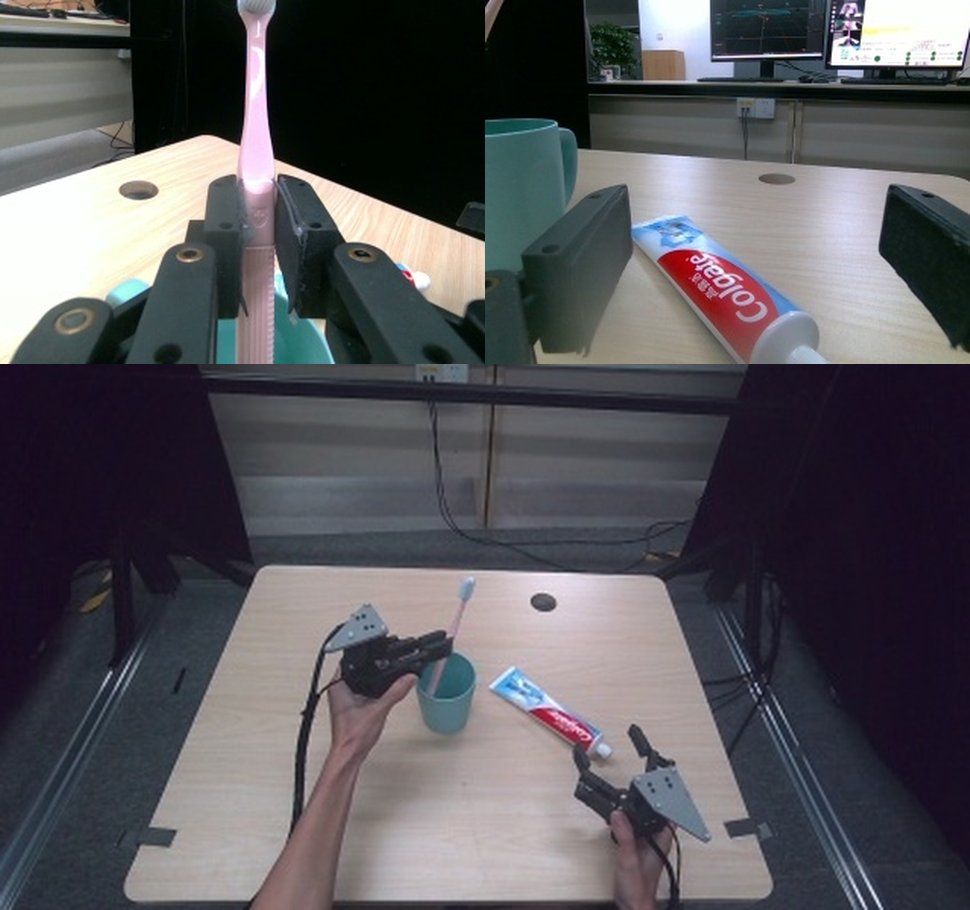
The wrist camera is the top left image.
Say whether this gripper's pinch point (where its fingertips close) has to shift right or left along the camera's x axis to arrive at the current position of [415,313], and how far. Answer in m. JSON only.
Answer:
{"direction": "right", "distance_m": 0.023}

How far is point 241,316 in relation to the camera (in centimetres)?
9.2

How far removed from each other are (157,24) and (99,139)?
969 mm

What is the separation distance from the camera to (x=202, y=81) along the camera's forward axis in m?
1.415

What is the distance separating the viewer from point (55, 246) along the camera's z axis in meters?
0.298

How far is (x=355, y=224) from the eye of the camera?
435 millimetres

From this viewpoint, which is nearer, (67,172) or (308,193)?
(308,193)

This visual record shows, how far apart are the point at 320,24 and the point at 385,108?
1.136ft

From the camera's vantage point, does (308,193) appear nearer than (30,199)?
Yes

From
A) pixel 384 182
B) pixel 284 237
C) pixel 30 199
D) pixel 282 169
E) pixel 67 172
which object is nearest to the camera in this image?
pixel 284 237

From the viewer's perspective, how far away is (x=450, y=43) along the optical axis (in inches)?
34.72

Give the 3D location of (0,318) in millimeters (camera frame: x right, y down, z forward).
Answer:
(-176, 99, 227)

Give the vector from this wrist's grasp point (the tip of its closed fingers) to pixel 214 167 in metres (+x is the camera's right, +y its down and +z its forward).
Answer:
(-0.048, -0.029, 0.394)

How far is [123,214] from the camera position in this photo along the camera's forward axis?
14.21 inches

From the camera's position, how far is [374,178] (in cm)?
107.3

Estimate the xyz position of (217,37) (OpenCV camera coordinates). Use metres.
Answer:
(-0.102, -0.585, 1.318)

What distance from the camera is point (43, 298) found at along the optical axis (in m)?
0.248

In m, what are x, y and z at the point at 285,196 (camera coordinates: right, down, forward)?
(0.011, 0.004, 0.088)

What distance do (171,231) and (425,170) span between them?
0.878 m

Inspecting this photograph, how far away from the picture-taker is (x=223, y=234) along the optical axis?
0.072 metres

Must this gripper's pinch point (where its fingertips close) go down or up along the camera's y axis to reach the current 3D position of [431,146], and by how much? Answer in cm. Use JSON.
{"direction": "up", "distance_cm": 10.7}

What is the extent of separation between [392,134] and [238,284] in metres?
1.047

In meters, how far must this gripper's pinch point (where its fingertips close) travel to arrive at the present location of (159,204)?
0.299

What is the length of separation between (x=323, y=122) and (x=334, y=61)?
19.5 cm

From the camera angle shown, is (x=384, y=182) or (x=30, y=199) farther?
(x=384, y=182)

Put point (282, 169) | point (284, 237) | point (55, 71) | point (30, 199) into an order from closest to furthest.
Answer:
1. point (284, 237)
2. point (30, 199)
3. point (282, 169)
4. point (55, 71)

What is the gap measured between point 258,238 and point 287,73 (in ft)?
3.815
